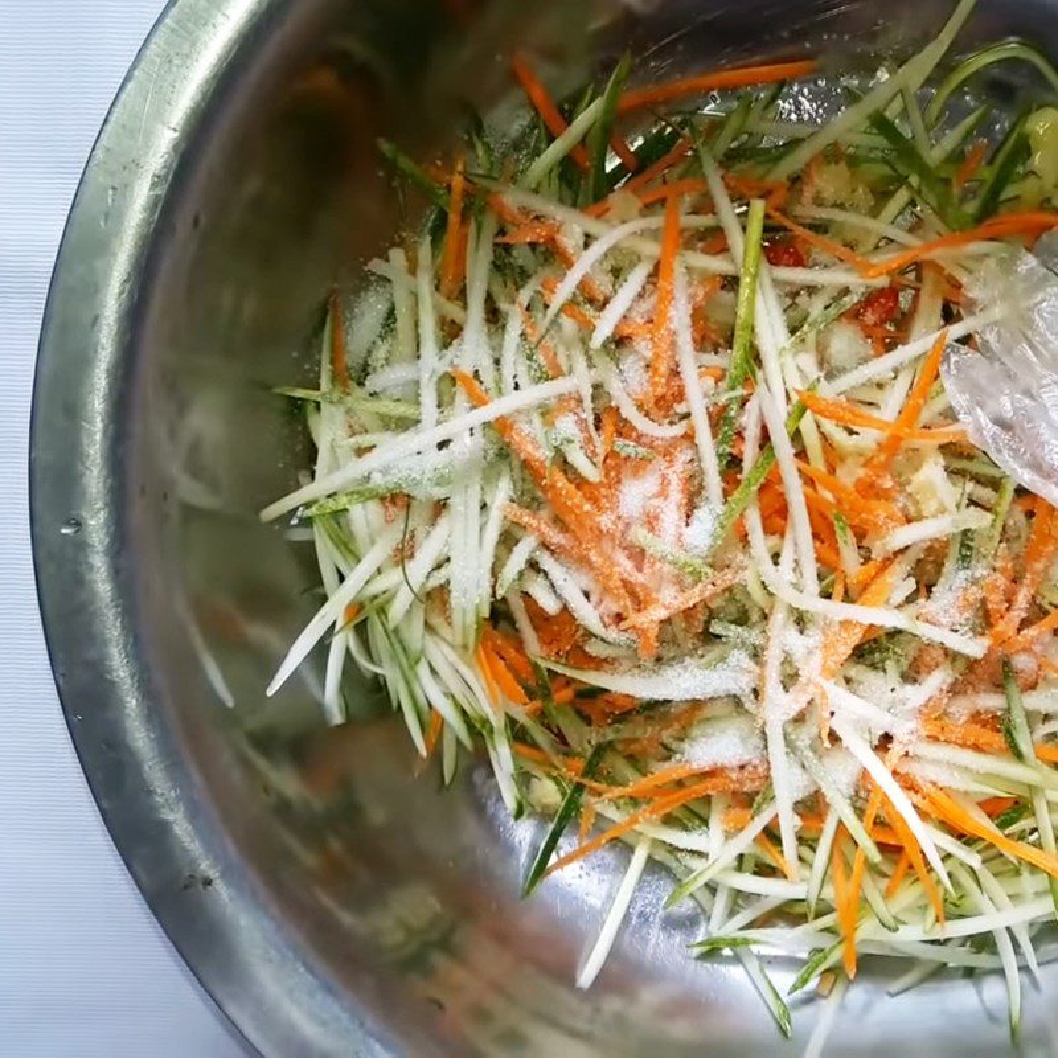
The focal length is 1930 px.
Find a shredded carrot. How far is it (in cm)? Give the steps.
Pixel: (646, 816)
Edges: (545, 873), (729, 775)
Size in pixels = sqrt((729 - 545)^2 + (873 - 775)^2) = 208 px
Actual size ≈ 5.0 cm
Distance from the camera = focal length * actual size / size in pixels = 1930 * 5.0 / 208 = 46.4 cm
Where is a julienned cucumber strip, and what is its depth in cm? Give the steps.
Pixel: (561, 821)
Edges: (523, 895), (602, 745)
Size in pixels = sqrt((602 - 523)^2 + (895 - 745)^2) = 170 px
Actual size ≈ 4.1 cm
Distance from the camera = focal length * actual size / size in pixels = 1930 * 4.1 / 170 = 46.5 cm
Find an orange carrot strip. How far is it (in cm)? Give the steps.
Pixel: (558, 496)
Edges: (458, 369), (630, 607)
Size in pixels = sqrt((630 - 458)^2 + (607 - 369)^2) = 294 px
Actual size ≈ 6.8 cm
Distance from the camera = focal length * actual size / size in pixels = 1930 * 6.8 / 294 = 44.6 cm
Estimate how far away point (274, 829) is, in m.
0.427
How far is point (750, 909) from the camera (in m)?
0.475
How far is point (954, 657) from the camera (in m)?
0.462
